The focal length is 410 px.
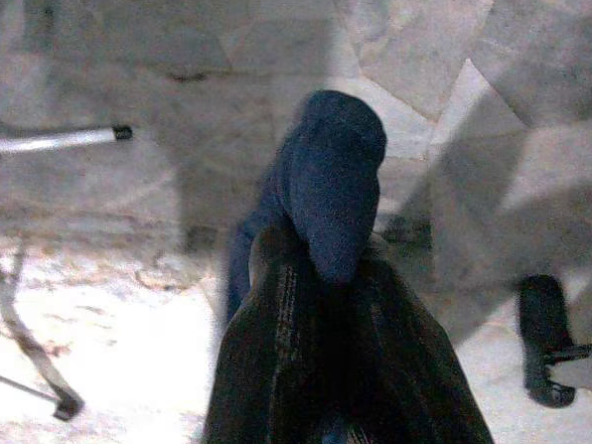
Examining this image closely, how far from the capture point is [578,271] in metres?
0.639

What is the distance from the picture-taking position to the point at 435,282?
654mm

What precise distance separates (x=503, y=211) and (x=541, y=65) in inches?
11.33

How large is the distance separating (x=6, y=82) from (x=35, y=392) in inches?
23.83

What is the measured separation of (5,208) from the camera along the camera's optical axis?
2.399 feet

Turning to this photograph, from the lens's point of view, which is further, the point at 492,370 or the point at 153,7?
the point at 153,7

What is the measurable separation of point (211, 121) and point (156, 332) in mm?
388

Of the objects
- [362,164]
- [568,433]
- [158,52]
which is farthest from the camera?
[158,52]

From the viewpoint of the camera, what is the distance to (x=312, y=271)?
70 millimetres

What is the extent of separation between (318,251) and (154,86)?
2.633 feet

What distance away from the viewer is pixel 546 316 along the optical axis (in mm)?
594

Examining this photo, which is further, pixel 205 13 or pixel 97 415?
pixel 205 13

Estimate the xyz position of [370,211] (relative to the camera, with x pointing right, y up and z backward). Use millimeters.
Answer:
(13, 2, -70)

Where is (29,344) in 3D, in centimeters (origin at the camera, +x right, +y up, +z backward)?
(-46.1, -21.1, -68.3)

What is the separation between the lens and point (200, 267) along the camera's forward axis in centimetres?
69.2

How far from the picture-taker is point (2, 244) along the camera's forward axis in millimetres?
719

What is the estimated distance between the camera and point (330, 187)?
0.069 meters
